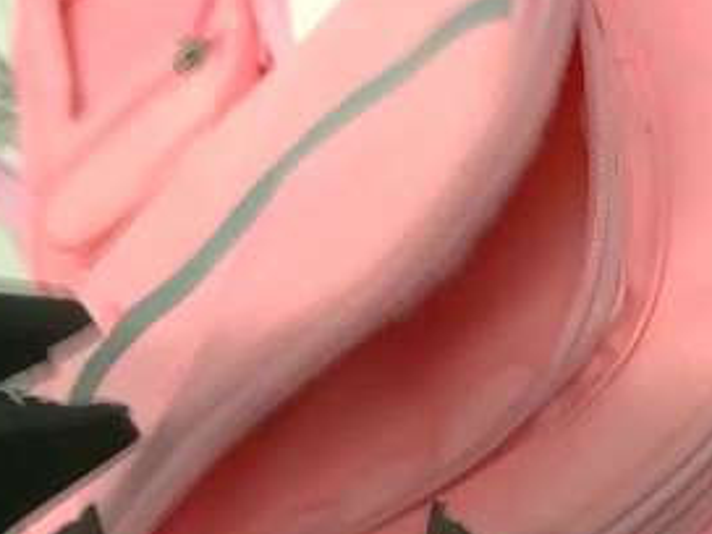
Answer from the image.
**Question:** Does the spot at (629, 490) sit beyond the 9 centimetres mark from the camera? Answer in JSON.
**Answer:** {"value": true}

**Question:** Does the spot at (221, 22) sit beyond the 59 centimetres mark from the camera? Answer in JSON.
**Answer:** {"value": false}

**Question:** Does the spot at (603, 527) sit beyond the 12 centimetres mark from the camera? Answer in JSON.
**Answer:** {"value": true}

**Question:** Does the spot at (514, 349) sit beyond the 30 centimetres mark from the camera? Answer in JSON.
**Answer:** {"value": false}

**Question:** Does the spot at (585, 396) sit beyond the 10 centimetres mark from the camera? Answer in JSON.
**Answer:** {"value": true}

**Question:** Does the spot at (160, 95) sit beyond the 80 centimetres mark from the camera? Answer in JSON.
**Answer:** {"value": false}

